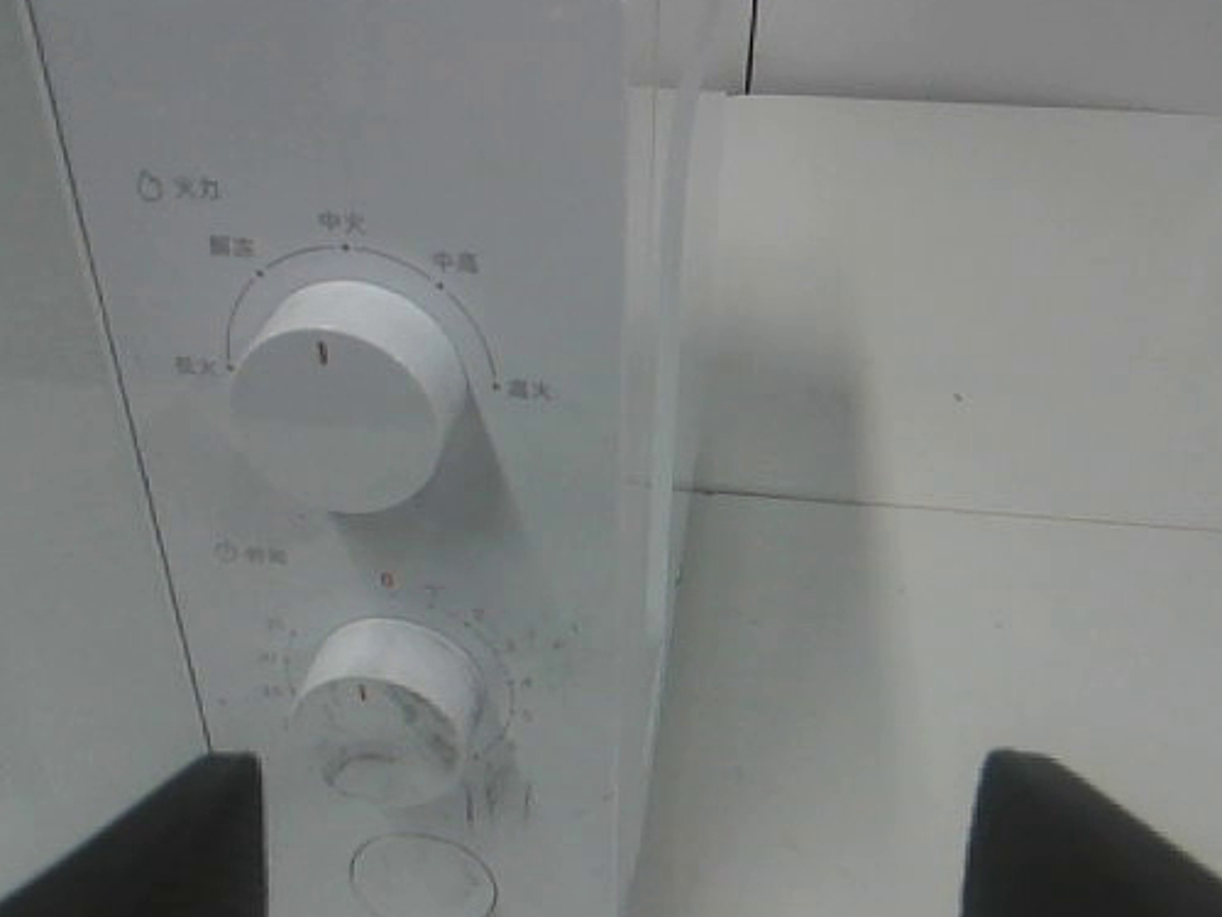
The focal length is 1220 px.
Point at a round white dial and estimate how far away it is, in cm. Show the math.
Pixel: (353, 387)
Endpoints: (300, 497), (392, 291)
Span in the image = √((392 − 300)² + (497 − 291)²) = 226 px
True span ≈ 3.9 cm
Distance from the camera = focal length × true span / span in the image = 1220 × 3.9 / 226 = 21.1 cm
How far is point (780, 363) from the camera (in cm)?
61.9
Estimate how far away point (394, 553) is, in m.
0.238
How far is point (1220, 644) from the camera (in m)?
0.445
